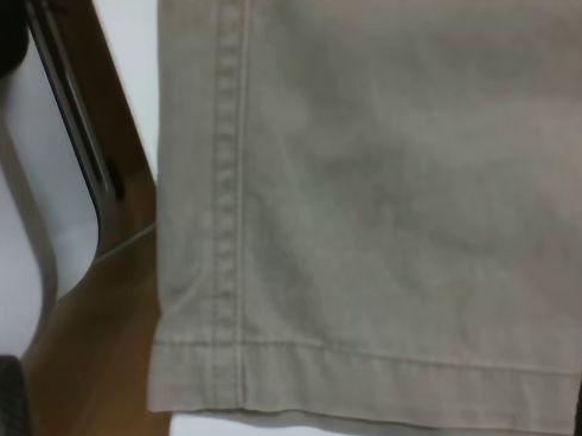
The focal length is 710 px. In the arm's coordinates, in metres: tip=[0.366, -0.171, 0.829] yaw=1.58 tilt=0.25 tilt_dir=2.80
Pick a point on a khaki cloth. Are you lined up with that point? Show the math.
Khaki cloth: pixel (413, 148)
Going straight down, the gripper lands at: (269, 264)
Gap right in the image ≈ 0.043 m
Gap up in the image ≈ 0.035 m
Image right, in the arm's axes = (cos(yaw), sin(yaw)) = (cos(1.58), sin(1.58)) = (-0.009, 1.000)
Image up, in the arm's axes = (-sin(yaw), cos(yaw)) = (-1.000, -0.009)
Move = gap right * image right + gap up * image up = 0.043 * (-0.009, 1.000) + 0.035 * (-1.000, -0.009) = (-0.035, 0.043) m
New position = tip + move = (0.366, -0.171) + (-0.035, 0.043) = (0.331, -0.128) m
Length of the move = sqrt((-0.035)^2 + 0.043^2) = 0.055 m
Lined up (within 0.02 m)? 0.055 >= 0.02, so no
